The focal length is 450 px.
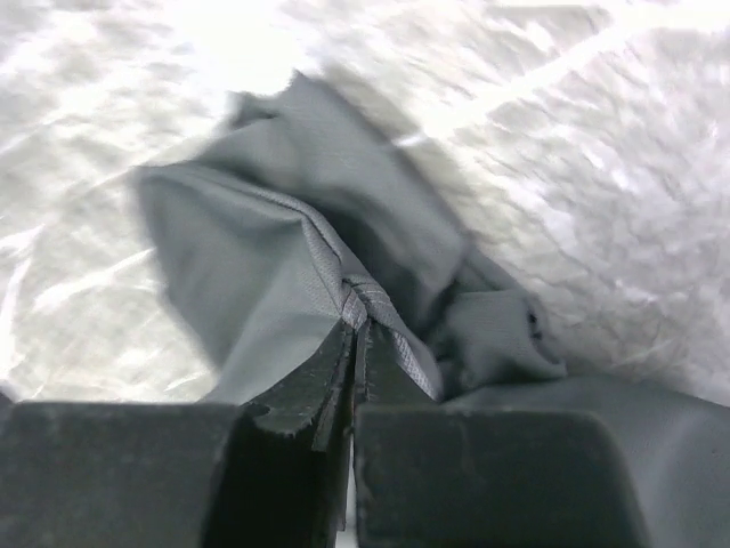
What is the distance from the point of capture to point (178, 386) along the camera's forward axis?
10.60 inches

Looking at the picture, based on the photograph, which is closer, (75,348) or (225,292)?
(225,292)

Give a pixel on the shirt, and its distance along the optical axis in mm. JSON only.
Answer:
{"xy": [264, 252], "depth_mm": 179}

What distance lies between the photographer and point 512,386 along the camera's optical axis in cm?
17.8

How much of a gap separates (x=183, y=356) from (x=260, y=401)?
0.199 metres

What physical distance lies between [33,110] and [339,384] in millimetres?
224

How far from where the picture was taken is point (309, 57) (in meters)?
0.173

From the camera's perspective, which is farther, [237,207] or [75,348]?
[75,348]

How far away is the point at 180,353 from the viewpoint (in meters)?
0.257

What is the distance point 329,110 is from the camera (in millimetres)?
158

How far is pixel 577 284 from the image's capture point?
184mm

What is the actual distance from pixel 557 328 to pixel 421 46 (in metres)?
0.127

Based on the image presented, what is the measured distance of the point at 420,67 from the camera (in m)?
0.165

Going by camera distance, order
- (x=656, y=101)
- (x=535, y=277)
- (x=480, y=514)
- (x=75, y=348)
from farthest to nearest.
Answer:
(x=75, y=348), (x=535, y=277), (x=656, y=101), (x=480, y=514)

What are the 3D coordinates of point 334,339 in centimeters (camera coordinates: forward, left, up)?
(11.9, 1.0, -1.8)

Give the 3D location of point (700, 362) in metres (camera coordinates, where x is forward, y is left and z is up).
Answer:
(0.184, -0.136, -0.038)

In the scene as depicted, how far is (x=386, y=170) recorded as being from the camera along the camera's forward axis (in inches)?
6.35

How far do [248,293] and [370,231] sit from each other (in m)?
0.061
